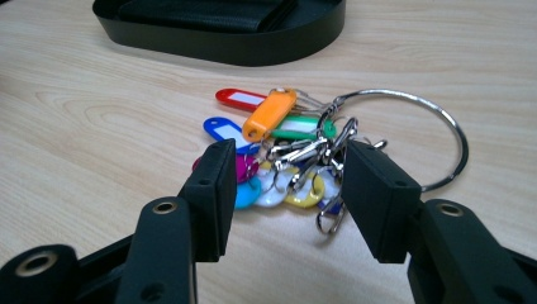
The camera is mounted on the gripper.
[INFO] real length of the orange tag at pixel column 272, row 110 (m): 0.048
